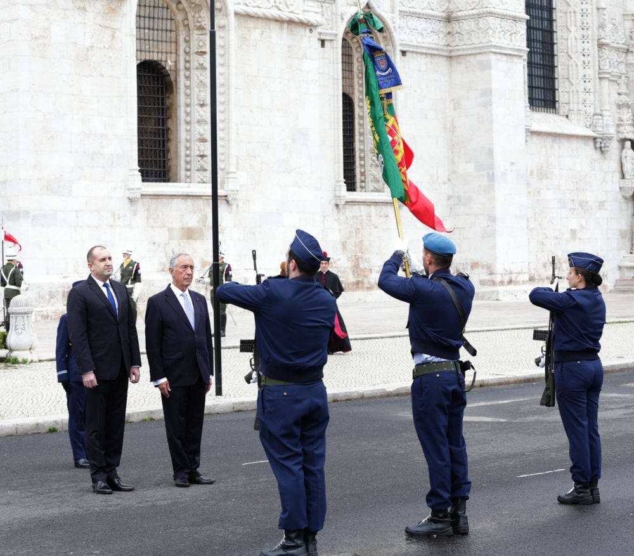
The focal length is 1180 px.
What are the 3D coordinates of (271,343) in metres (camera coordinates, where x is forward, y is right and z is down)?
(6.85, -0.26, 0.38)

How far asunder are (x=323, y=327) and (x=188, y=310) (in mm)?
2464

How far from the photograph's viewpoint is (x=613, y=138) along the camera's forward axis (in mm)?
37750

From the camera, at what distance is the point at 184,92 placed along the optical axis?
28.2 m

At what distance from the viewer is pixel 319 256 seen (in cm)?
685

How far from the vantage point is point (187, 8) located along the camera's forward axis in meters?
28.0

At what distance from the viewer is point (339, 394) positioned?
571 inches

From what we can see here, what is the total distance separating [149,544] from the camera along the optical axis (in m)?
7.20

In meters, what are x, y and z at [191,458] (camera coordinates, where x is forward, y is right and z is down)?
(9.07, -0.97, 1.38)

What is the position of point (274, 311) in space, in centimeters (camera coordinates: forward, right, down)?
(681, -25, 19)

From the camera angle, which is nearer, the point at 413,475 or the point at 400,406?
the point at 413,475

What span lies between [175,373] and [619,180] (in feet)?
103

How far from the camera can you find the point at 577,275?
842cm

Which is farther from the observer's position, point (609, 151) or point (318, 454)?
point (609, 151)

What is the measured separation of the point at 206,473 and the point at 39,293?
51.2 feet

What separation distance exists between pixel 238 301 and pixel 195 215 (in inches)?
814

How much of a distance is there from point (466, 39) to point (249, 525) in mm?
27531

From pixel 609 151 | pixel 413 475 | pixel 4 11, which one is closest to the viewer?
pixel 413 475

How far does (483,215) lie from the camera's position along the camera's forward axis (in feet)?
109

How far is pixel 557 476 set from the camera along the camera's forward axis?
929cm

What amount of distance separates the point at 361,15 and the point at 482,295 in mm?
22541

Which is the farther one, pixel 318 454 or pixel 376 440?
pixel 376 440

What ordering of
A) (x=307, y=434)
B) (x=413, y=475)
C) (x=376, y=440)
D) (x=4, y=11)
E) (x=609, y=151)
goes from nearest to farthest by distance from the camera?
(x=307, y=434) < (x=413, y=475) < (x=376, y=440) < (x=4, y=11) < (x=609, y=151)
